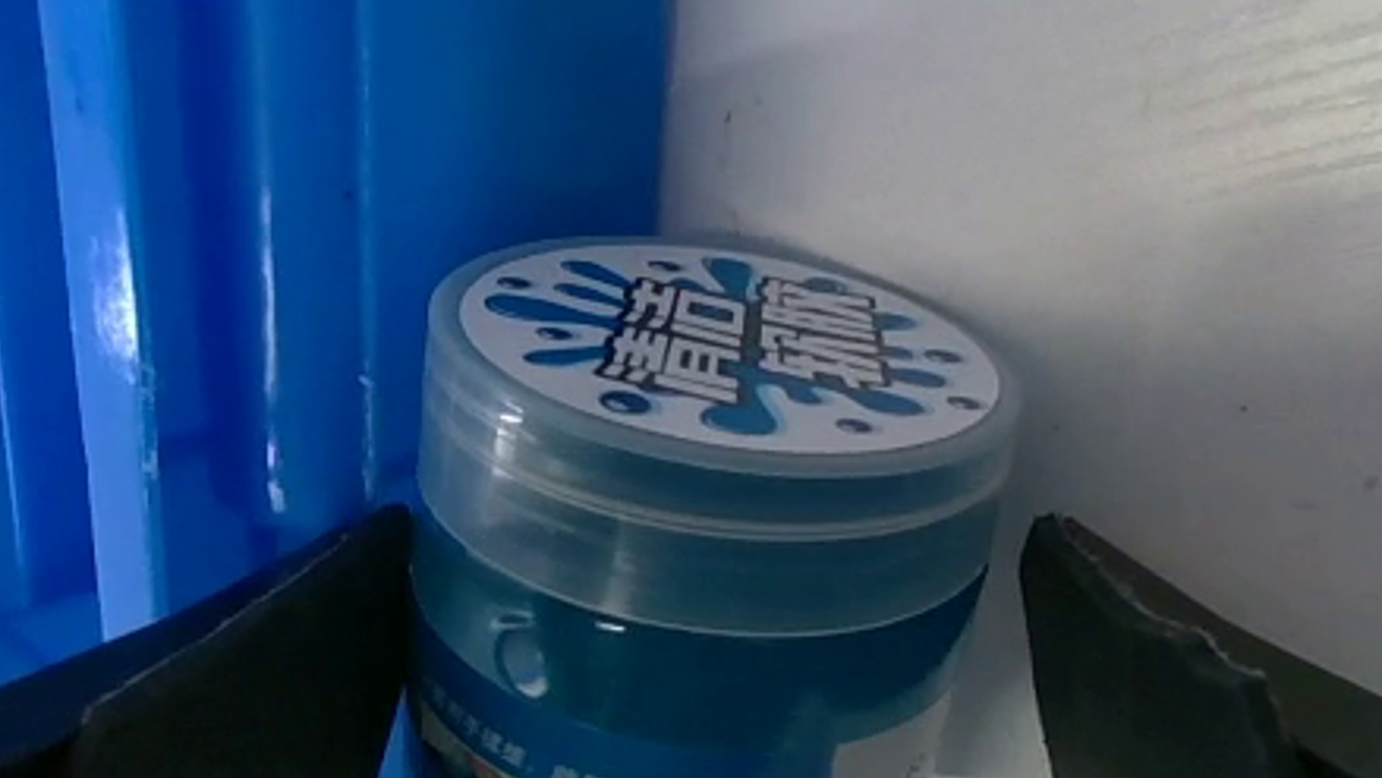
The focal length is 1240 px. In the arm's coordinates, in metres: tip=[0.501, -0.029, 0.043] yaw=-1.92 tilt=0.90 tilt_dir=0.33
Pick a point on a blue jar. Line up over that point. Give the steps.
Blue jar: at (697, 640)
Where the gripper would land: (723, 543)
Gap right in the picture ~ 0.024 m (measured in the arm's xy plane; from this camera angle, the point appears left of the landing spot)
Gap up in the picture ~ 0.004 m
Picture right, in the arm's axes = (cos(yaw), sin(yaw)) = (cos(-1.92), sin(-1.92)) = (-0.342, -0.940)
Picture up, in the arm's axes = (-sin(yaw), cos(yaw)) = (0.940, -0.342)
Move = gap right * picture right + gap up * picture up = 0.024 * (-0.342, -0.940) + 0.004 * (0.940, -0.342) = (-0.004, -0.024) m
Goal = tip + move = (0.501, -0.029) + (-0.004, -0.024) = (0.497, -0.053) m
Distance to move = sqrt((-0.004)**2 + (-0.024)**2) = 0.024 m
Lined up before the move (within 0.02 m)? 0.024 >= 0.02, so no
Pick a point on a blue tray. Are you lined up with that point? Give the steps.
Blue tray: at (243, 105)
Where the gripper would land: (723, 543)
Gap right in the picture ~ -0.018 m
Gap up in the picture ~ 0.051 m
Picture right, in the arm's axes = (cos(yaw), sin(yaw)) = (cos(-1.92), sin(-1.92)) = (-0.342, -0.940)
Picture up, in the arm's axes = (-sin(yaw), cos(yaw)) = (0.940, -0.342)
Move = gap right * picture right + gap up * picture up = -0.018 * (-0.342, -0.940) + 0.051 * (0.940, -0.342) = (0.054, -0.001) m
Goal = tip + move = (0.501, -0.029) + (0.054, -0.001) = (0.555, -0.030) m
Distance to move = sqrt(0.054**2 + (-0.001)**2) = 0.054 m
Lined up (within 0.02 m)? 0.054 >= 0.02, so no
